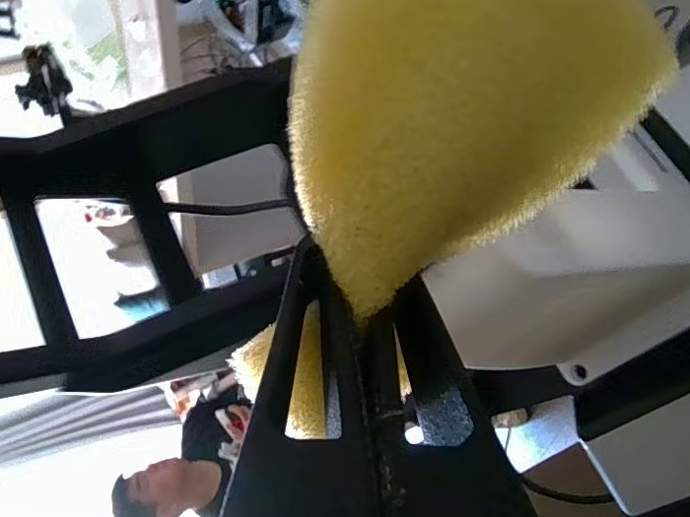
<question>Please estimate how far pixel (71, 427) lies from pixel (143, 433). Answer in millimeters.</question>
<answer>~481 millimeters</answer>
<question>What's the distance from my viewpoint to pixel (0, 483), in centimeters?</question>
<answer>~374.7 centimeters</answer>
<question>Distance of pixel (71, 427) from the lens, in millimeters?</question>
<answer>~4110 millimeters</answer>
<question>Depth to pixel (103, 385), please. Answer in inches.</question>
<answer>~7.0 inches</answer>
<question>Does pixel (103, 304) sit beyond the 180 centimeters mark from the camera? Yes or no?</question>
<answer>yes</answer>
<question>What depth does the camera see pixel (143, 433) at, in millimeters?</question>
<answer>~4184 millimeters</answer>
